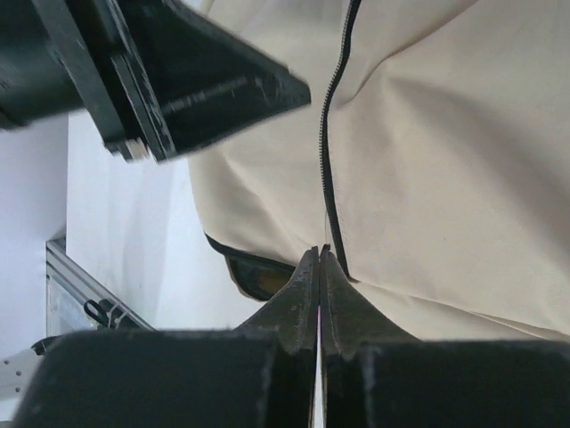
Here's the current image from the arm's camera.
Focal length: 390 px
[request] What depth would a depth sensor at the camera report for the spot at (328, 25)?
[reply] 26.0 cm
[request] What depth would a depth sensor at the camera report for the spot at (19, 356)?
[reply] 47.2 cm
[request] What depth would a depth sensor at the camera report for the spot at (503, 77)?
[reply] 19.2 cm
